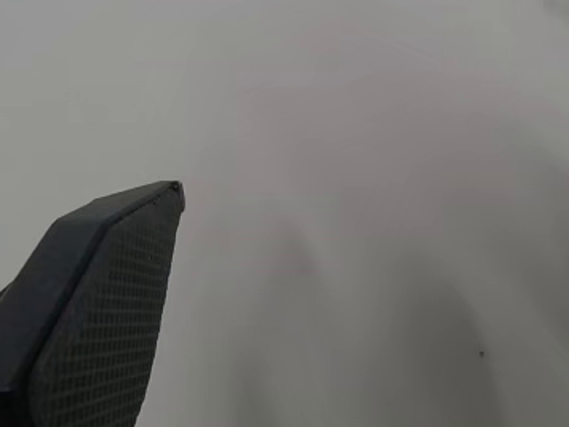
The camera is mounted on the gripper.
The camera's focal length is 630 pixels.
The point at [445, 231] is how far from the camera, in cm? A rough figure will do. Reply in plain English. Looks like 14 centimeters.
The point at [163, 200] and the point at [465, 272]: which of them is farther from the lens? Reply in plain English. The point at [465, 272] is farther.
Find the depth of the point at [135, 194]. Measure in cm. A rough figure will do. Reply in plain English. I'd estimate 10 centimeters.
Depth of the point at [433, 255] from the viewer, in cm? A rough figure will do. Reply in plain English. About 14 centimeters.
